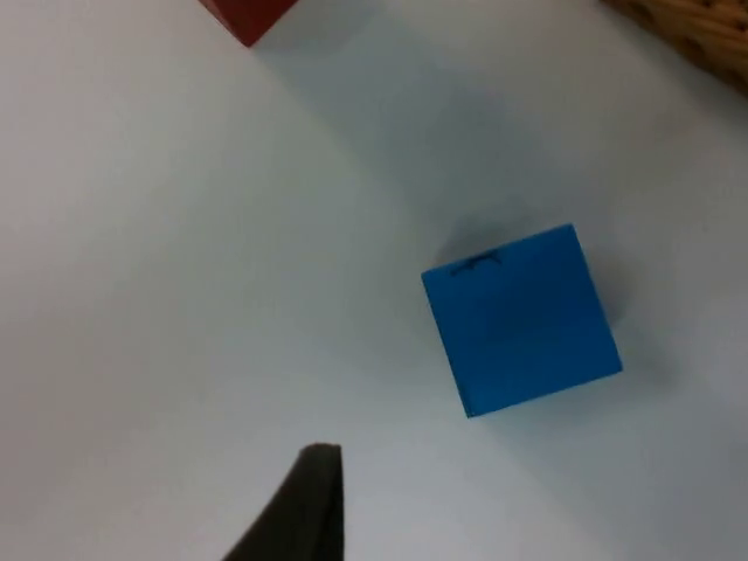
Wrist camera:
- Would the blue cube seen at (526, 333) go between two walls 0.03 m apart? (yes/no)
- No.
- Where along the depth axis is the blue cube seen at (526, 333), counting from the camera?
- 218 mm.
